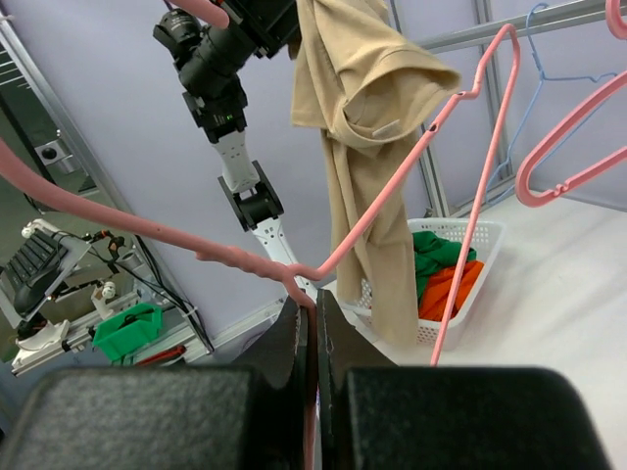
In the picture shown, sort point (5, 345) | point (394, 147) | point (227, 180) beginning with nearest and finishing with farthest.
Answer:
point (394, 147)
point (227, 180)
point (5, 345)

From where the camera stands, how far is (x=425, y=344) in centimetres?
73.4

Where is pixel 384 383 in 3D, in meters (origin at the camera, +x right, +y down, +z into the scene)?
(0.006, 0.013, 0.035)

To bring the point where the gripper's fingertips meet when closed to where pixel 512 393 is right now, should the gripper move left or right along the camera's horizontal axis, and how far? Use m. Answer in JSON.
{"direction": "right", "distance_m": 0.018}

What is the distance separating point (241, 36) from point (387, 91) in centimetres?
18.6

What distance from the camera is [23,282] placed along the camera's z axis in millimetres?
807

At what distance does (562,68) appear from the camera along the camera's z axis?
0.894 meters

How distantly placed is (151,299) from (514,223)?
1.129 meters

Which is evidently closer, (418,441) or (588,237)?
(418,441)

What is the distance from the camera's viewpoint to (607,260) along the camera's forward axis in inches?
30.47

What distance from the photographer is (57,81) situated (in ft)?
2.422

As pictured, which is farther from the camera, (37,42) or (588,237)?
(588,237)

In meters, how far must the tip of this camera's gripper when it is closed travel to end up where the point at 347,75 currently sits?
0.320

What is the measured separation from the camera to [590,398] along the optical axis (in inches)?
1.23

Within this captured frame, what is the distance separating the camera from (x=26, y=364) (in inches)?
48.70

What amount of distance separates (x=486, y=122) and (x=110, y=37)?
991mm

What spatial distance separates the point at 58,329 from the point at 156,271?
723mm

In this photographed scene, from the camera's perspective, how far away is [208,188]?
0.908 m

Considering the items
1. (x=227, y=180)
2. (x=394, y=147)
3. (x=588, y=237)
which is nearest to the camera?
(x=394, y=147)

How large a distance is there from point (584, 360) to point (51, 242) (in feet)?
3.581

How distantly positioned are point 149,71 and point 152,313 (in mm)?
725

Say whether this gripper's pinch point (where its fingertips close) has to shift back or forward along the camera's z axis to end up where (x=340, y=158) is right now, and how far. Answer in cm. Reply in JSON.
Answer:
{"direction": "forward", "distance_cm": 31.8}

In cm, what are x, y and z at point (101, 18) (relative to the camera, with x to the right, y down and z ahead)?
(-41.6, -42.5, 72.9)

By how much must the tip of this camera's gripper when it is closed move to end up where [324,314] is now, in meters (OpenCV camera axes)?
(0.004, 0.001, -0.044)

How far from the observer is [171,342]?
1.084m

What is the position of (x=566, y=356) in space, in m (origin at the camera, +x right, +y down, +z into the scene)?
(0.413, 0.195, 0.629)
